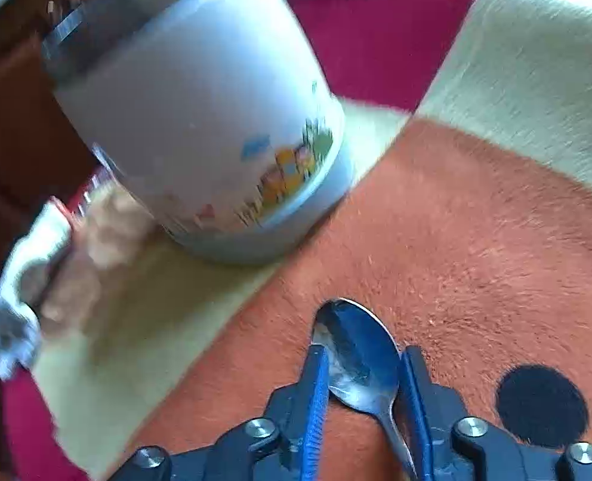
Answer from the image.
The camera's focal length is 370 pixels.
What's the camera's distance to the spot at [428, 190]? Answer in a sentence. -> It's roughly 14.3 cm from the lens.
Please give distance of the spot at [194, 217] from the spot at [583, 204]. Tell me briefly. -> Around 14.7 cm, point to point.
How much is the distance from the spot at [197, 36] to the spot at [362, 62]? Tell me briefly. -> Somewhere around 12.2 cm.
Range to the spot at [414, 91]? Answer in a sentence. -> That's 16.4 cm.
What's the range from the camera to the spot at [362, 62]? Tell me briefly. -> Close to 18.5 cm.
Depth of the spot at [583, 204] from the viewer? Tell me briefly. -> Approximately 10.9 cm.
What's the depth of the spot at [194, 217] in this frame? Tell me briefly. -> 13.3 cm.
